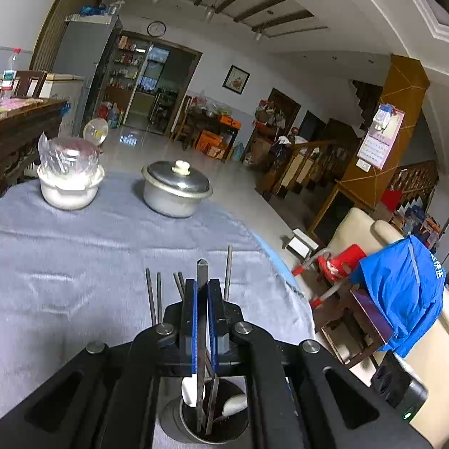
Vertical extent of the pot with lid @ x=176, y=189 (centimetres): 12.7
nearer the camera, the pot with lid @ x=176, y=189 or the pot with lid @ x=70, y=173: pot with lid @ x=70, y=173
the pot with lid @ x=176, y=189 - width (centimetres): 19.8
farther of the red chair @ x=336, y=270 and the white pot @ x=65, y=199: red chair
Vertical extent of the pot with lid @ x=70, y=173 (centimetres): 15.4
